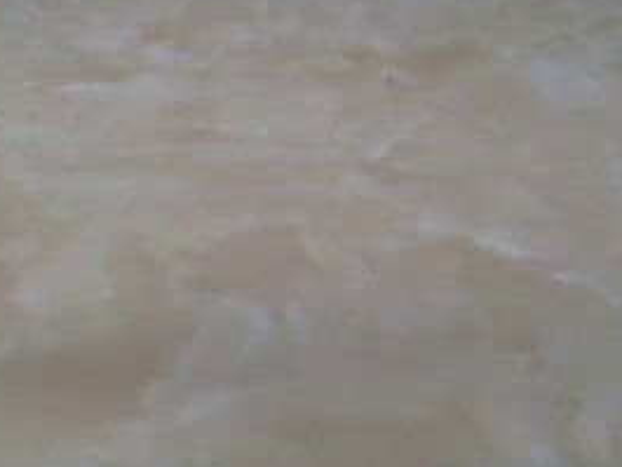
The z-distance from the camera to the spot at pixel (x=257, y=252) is 10.4 in.
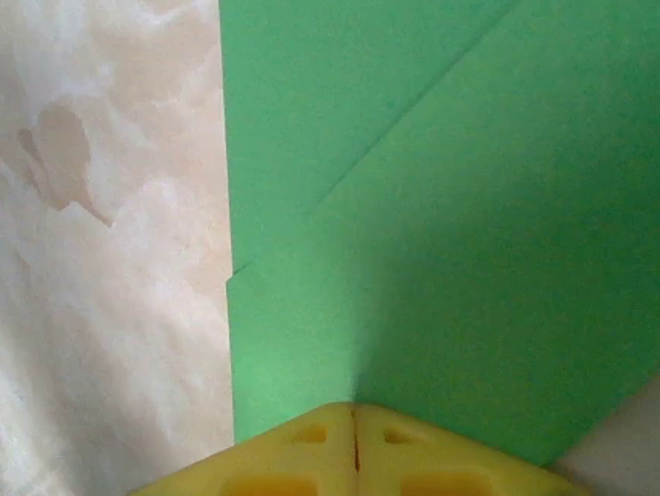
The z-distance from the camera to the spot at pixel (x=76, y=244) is 6.0 in.
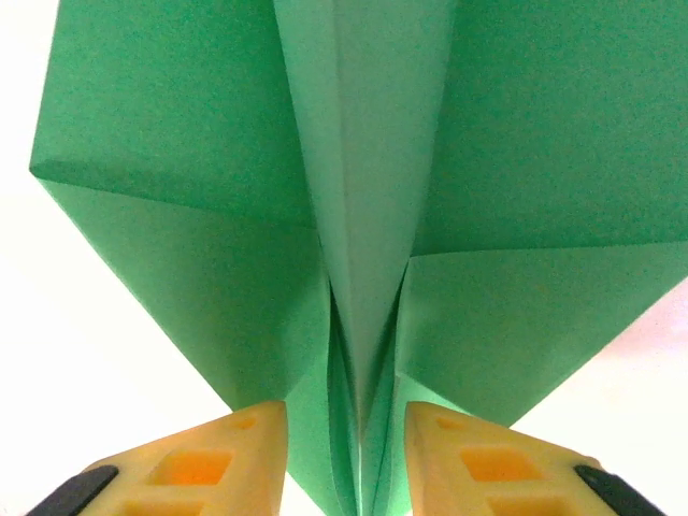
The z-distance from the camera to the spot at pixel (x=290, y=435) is 3.7 in.
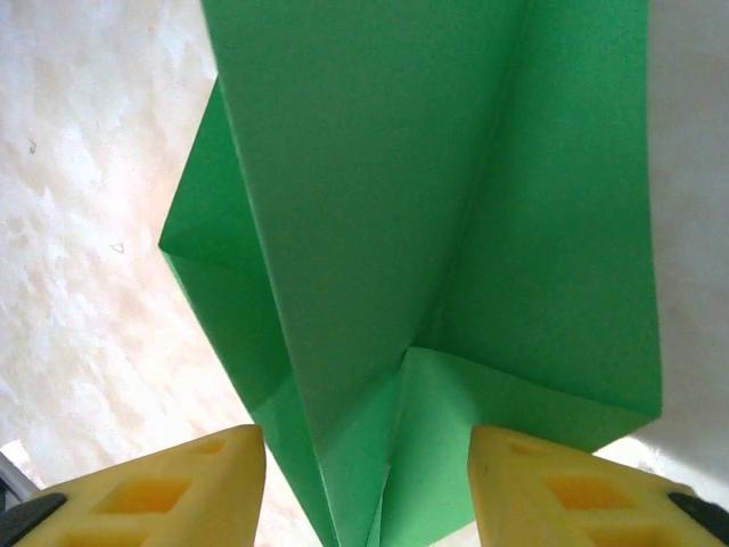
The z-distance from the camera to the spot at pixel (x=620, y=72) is 3.1 in.
